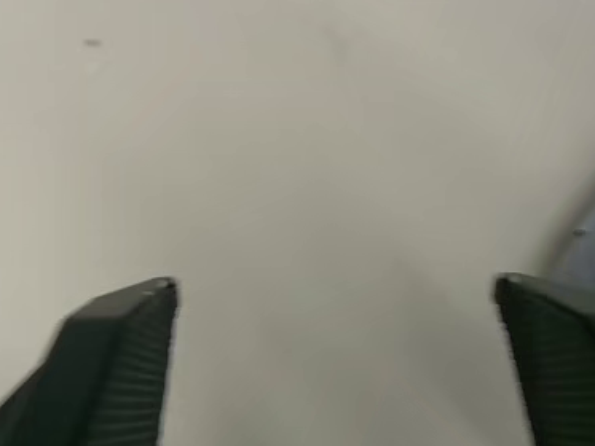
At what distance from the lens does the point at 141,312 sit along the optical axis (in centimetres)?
7.8

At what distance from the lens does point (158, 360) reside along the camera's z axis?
87 mm

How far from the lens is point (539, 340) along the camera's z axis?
85mm

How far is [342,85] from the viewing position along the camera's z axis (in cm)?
21.0

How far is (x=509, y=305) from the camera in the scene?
0.096 metres

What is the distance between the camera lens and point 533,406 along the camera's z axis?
0.087 meters

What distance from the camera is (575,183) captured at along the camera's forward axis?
20.5 centimetres

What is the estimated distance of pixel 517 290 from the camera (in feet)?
0.305
